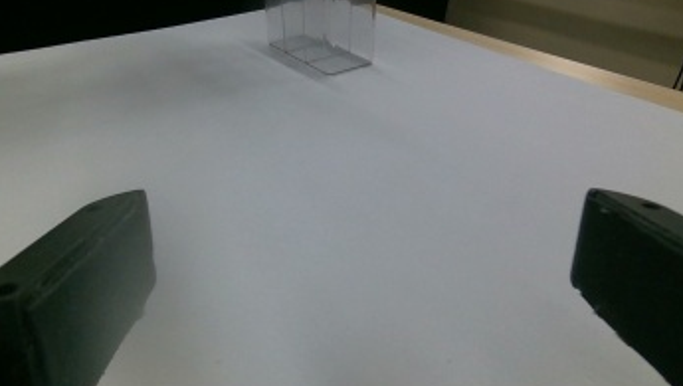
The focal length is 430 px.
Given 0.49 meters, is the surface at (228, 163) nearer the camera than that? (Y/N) Y
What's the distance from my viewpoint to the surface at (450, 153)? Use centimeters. 30.8 centimeters
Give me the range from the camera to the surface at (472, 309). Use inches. 7.9 inches
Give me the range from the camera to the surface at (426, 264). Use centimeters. 22.4 centimeters
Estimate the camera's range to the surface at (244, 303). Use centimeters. 20.2 centimeters
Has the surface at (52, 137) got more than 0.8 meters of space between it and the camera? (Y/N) N
